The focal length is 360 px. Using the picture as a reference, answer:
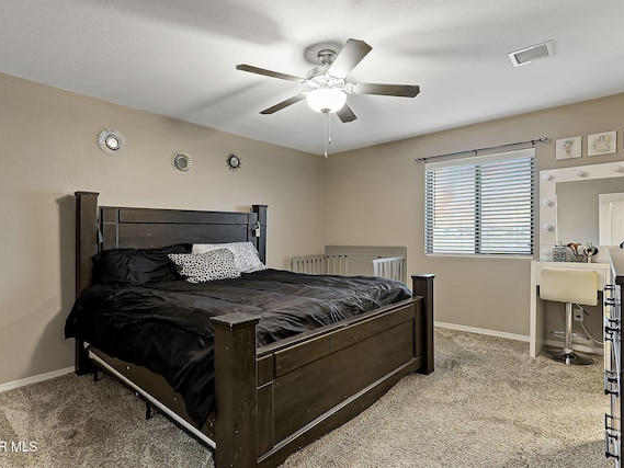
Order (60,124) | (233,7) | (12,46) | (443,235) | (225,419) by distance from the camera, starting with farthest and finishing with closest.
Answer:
(443,235) → (60,124) → (12,46) → (233,7) → (225,419)

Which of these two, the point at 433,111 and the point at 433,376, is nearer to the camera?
the point at 433,376

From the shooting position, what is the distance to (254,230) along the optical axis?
437cm

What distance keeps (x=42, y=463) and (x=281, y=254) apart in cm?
335

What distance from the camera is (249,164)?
448cm

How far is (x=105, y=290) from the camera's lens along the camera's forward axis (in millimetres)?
2639

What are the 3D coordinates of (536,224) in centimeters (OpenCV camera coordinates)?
(230, -10, 365)

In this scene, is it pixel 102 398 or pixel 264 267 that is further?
pixel 264 267

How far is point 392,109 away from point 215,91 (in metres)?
1.66

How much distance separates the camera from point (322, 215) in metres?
5.52

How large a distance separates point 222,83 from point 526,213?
3261 mm

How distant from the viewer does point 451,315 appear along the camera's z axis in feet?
14.0

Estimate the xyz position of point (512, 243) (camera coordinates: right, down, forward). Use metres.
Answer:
(2.16, 0.11, 3.85)

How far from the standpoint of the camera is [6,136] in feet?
8.79

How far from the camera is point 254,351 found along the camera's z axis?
1.52 meters

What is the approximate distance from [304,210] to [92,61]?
320 centimetres

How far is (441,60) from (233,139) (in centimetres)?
257

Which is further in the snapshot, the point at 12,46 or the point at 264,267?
the point at 264,267

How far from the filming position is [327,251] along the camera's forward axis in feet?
18.1

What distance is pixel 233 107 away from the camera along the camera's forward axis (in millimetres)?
3429

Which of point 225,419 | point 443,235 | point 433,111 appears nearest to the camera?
point 225,419

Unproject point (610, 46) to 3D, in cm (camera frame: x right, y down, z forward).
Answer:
(195, -122, 233)

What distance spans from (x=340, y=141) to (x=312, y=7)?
2821mm
